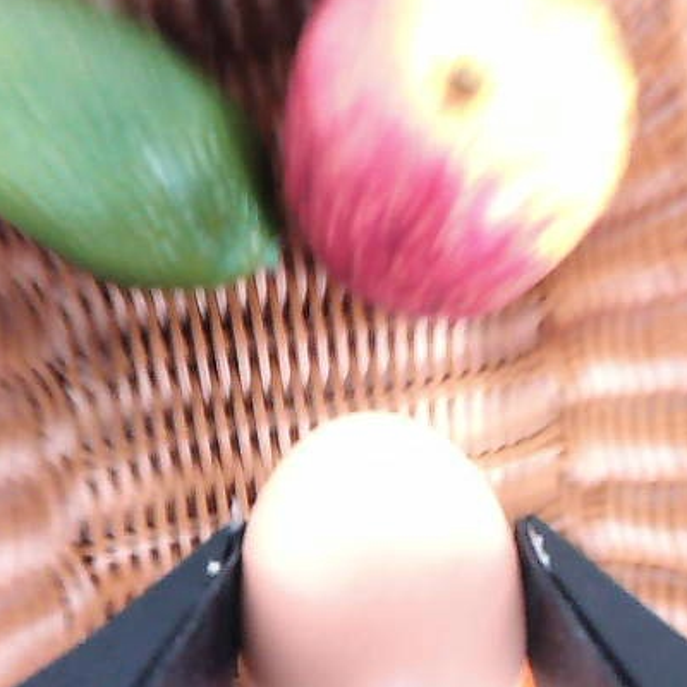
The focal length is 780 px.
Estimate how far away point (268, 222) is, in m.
0.177
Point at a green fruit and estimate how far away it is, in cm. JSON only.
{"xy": [78, 145], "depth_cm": 15.1}
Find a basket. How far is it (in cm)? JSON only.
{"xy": [643, 461], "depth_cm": 19.2}
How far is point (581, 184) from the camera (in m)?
0.150
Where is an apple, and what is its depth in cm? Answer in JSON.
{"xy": [462, 126], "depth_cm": 14.1}
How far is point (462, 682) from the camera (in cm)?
10.5
